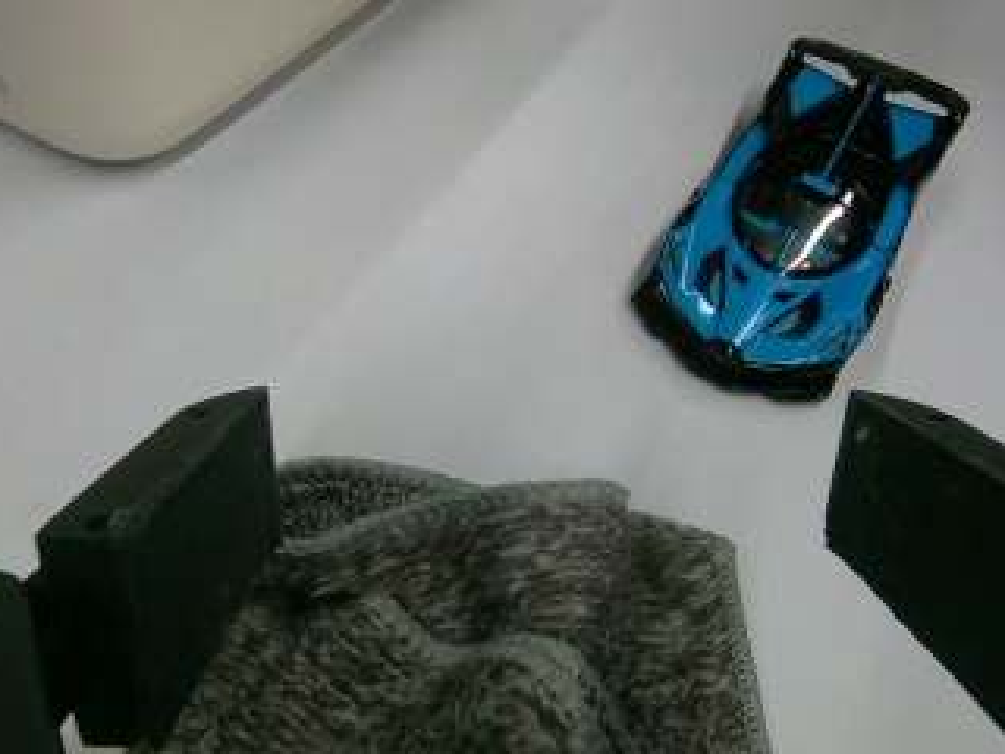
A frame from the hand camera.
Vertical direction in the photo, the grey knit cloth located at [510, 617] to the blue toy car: up.
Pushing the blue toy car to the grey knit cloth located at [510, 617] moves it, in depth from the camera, closer
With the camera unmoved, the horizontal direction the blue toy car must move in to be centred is left.
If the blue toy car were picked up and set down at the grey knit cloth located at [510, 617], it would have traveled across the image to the left.
